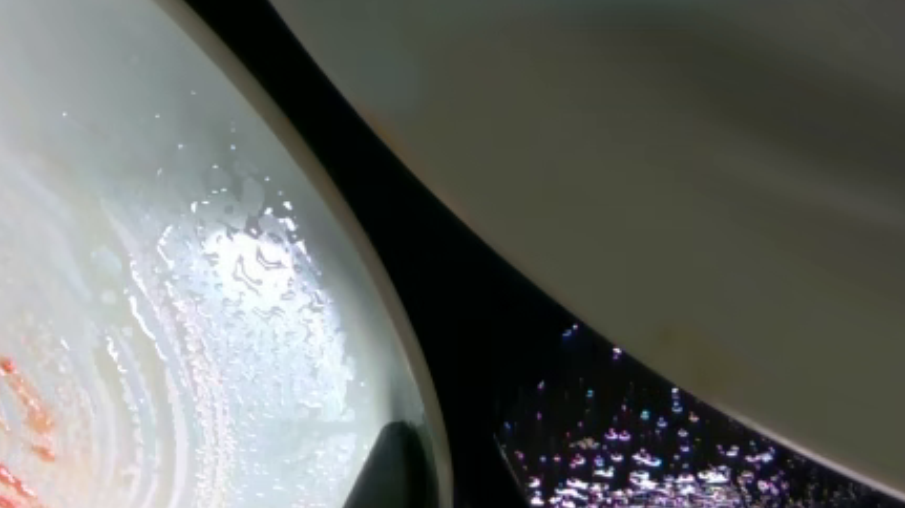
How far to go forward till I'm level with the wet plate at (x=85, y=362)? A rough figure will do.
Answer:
about 13 millimetres
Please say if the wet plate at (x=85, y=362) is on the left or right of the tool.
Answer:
left
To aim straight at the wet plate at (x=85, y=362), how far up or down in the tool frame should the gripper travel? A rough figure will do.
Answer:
up: 9 millimetres
